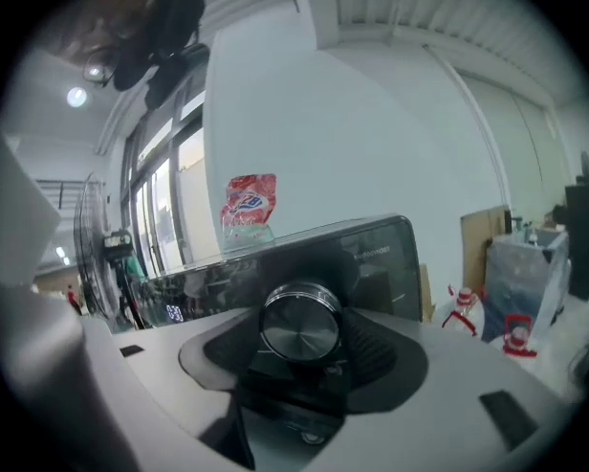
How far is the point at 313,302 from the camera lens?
9.1 centimetres

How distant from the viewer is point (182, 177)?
1631 millimetres

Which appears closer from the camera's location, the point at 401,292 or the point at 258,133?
the point at 401,292

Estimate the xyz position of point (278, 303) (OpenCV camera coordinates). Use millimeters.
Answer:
(-11, 47, 95)

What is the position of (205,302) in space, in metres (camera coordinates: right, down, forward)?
(-0.100, 0.073, 0.137)

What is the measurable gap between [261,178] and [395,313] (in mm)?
542

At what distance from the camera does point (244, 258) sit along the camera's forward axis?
0.407ft

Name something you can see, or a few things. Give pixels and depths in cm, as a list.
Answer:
- round metal dial (299,321): 9.2 cm

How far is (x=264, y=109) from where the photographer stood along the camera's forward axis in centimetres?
91.2

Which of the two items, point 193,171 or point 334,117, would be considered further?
point 193,171

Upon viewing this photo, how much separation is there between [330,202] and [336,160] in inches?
10.93

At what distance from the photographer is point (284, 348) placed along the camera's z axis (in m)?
0.095

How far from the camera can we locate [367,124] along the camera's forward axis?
74.9 cm

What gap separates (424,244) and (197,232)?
2.209 metres

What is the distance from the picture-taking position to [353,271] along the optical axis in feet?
0.344

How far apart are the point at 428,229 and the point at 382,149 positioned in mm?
594

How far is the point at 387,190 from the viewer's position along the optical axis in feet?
2.519

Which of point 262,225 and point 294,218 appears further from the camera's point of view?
point 294,218
